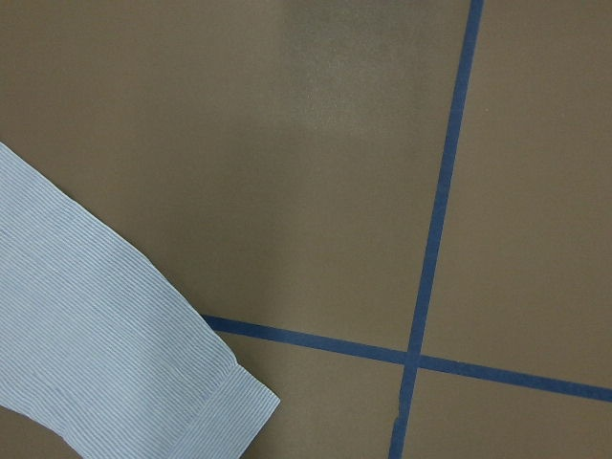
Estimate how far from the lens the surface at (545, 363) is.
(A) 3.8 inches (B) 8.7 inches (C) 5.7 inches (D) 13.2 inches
(D) 13.2 inches

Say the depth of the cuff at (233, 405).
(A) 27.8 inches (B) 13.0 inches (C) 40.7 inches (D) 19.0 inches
(B) 13.0 inches

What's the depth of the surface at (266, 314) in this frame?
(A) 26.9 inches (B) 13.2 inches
(B) 13.2 inches

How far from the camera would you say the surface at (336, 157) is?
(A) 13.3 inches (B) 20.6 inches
(A) 13.3 inches

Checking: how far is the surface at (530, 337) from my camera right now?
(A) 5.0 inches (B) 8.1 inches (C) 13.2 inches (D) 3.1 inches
(C) 13.2 inches

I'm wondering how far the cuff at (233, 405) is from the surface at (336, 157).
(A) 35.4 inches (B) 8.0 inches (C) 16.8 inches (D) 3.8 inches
(B) 8.0 inches

